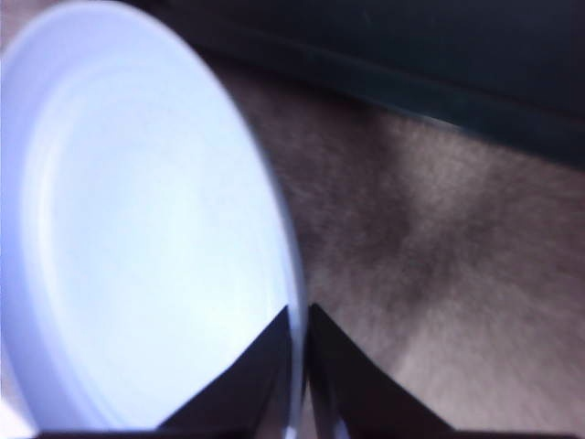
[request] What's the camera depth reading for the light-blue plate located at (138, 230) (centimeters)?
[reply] about 17 centimeters
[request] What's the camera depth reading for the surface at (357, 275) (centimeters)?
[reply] about 14 centimeters
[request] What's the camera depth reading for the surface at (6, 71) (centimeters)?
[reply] about 17 centimeters
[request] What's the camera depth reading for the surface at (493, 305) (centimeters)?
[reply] about 12 centimeters
